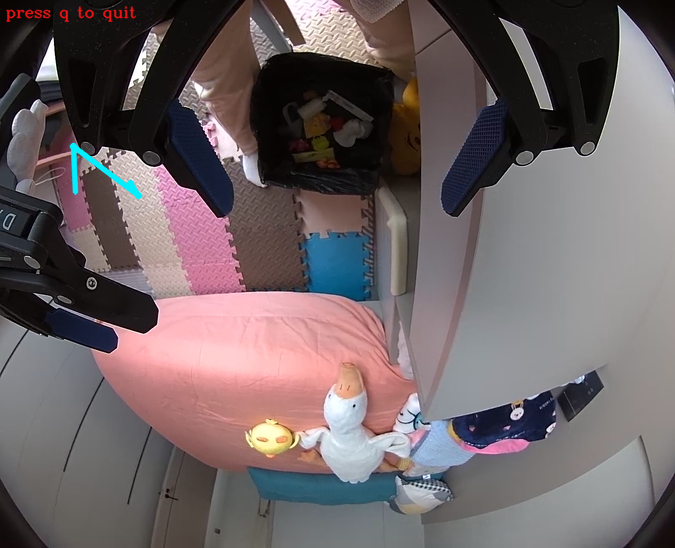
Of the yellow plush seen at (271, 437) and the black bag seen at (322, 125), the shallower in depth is the black bag.
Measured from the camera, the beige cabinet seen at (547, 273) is 190 mm away.
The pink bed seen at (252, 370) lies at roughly 789 mm from the camera.
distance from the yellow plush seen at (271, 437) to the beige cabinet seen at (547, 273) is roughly 1058 mm
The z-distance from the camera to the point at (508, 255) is 182 mm.
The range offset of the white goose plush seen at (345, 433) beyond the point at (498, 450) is 270 mm.
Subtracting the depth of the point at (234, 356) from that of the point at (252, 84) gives -349 mm.
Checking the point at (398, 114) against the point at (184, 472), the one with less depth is the point at (398, 114).
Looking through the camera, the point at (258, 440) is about 885 mm away.
